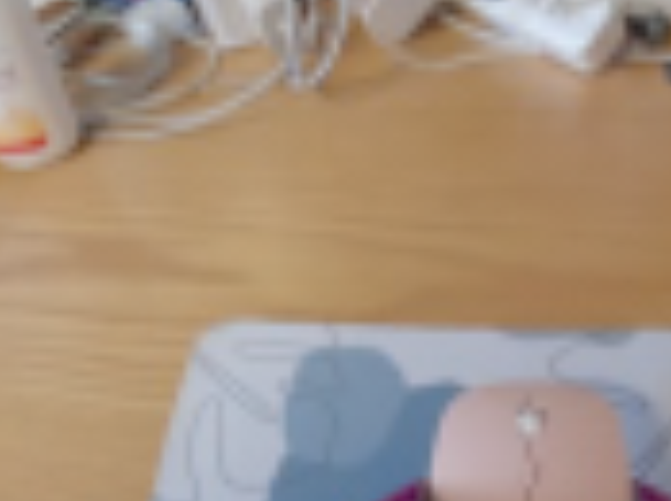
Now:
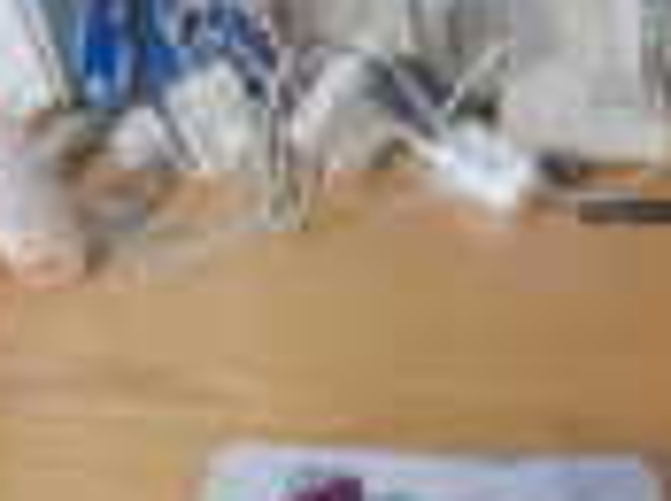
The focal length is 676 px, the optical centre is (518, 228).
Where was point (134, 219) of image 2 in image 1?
[138, 93]
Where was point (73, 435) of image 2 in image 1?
[33, 325]
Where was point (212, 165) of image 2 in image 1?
[229, 34]
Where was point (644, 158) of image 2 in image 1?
out of view
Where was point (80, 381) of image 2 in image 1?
[52, 263]
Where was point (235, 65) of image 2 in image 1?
out of view
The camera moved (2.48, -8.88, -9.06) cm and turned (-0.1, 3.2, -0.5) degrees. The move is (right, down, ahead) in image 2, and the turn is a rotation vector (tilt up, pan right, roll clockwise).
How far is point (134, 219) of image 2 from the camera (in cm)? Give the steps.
In image 1: (138, 93)
Lens distortion: too large to triangulate
Depth ~ 48.6 cm
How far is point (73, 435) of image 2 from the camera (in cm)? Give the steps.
In image 1: (33, 325)
Lens distortion: too large to triangulate
Depth ~ 35.8 cm
